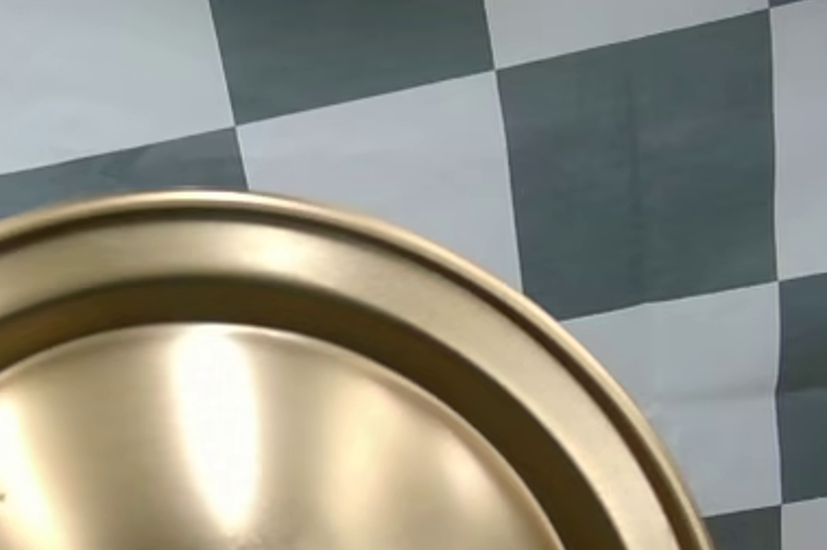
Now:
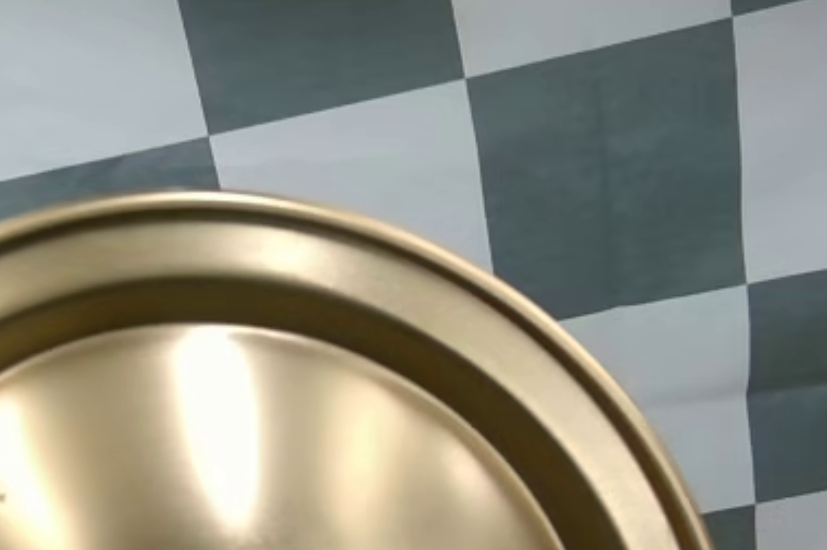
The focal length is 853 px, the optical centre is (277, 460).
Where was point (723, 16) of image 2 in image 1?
[759, 8]
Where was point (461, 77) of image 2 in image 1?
[490, 68]
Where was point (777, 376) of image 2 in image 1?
[807, 375]
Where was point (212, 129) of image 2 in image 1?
[239, 120]
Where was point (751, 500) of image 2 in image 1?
[777, 501]
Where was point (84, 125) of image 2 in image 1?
[110, 114]
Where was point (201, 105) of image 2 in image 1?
[228, 96]
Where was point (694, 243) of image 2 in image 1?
[725, 239]
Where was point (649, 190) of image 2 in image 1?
[679, 185]
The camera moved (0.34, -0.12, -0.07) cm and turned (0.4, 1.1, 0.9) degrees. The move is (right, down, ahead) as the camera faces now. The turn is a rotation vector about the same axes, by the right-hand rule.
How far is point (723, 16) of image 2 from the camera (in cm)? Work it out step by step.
Same point in image 1: (759, 8)
Lens distortion: small
With the camera's turn undone = (759, 8) rotated by (-0.4, -1.1, -0.9) degrees = (729, 13)
Shift in x = 729 - 723 = 6 px, too small to triangulate
Estimated depth ≈ 48.9 cm
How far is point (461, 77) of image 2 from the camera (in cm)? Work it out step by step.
Same point in image 1: (490, 68)
Lens distortion: small
With the camera's turn undone = (490, 68) rotated by (-0.4, -1.1, -0.9) degrees = (466, 74)
Shift in x = 466 - 461 = 5 px, too small to triangulate
Estimated depth ≈ 50.4 cm
